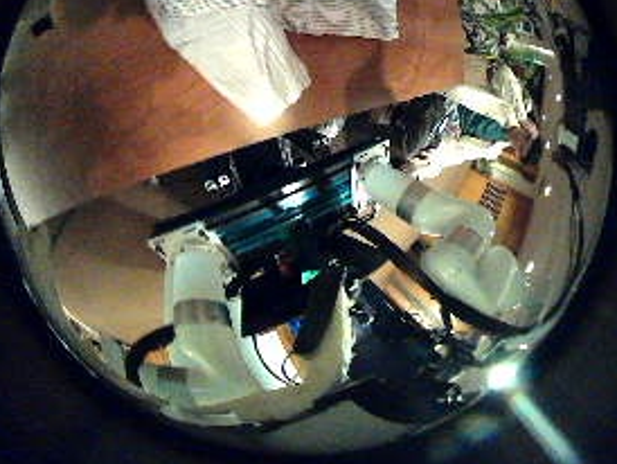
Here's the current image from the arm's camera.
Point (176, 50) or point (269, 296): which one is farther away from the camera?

point (269, 296)

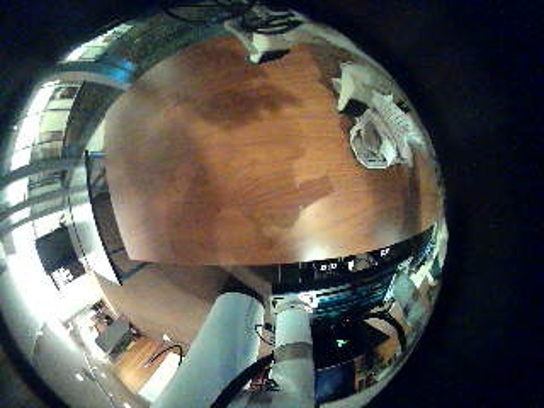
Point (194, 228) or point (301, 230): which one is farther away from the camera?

point (194, 228)

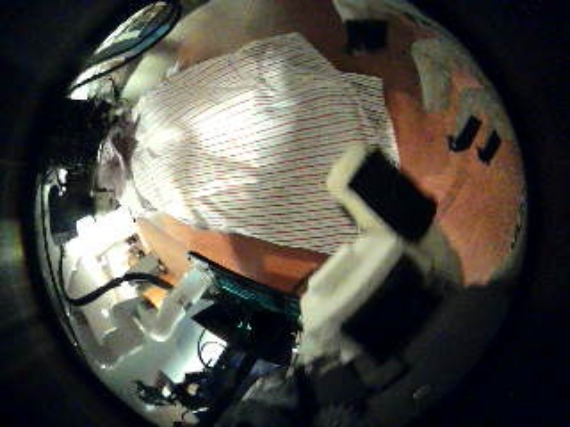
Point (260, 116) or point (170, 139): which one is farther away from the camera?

point (170, 139)

